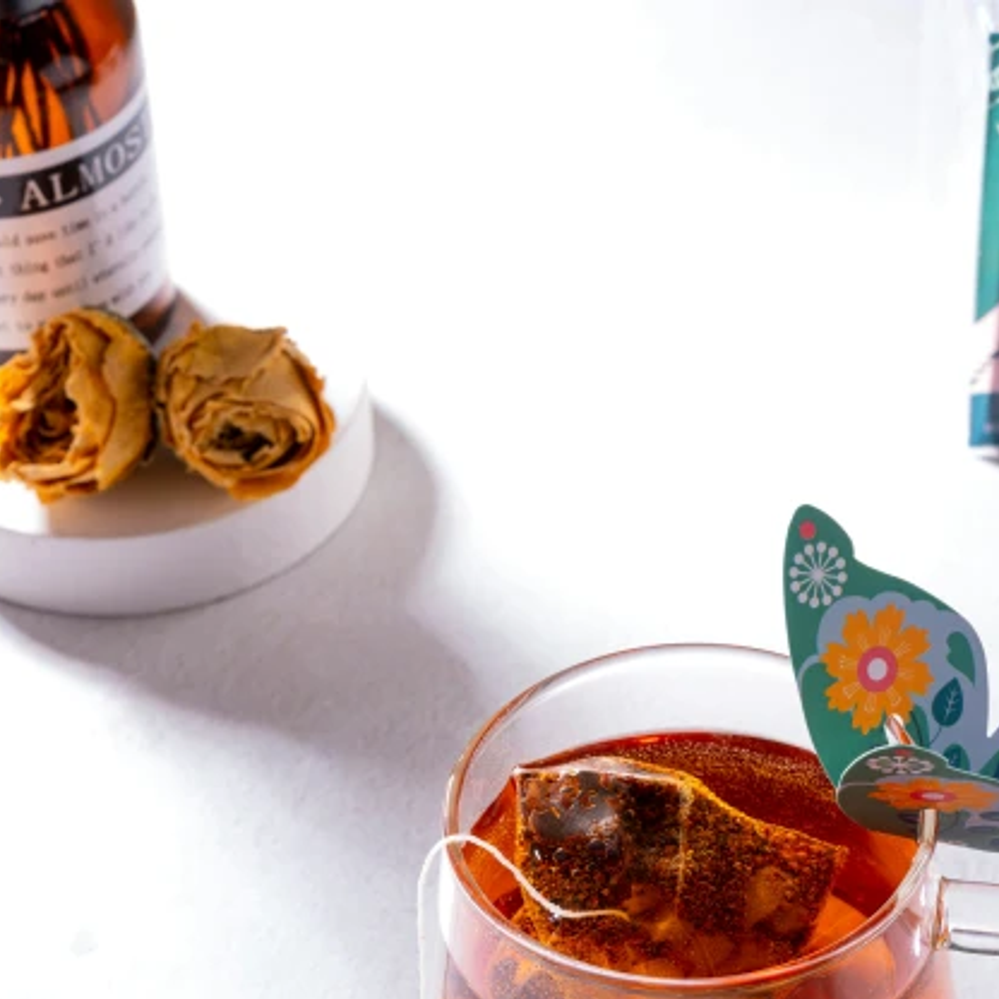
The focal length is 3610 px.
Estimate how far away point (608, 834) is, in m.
0.537
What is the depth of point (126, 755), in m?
0.707
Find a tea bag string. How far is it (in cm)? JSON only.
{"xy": [510, 870], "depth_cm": 55.2}
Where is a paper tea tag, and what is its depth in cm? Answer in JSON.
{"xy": [935, 709], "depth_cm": 53.4}
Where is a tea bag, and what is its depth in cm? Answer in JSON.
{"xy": [663, 872], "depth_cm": 53.7}
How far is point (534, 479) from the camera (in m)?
0.768
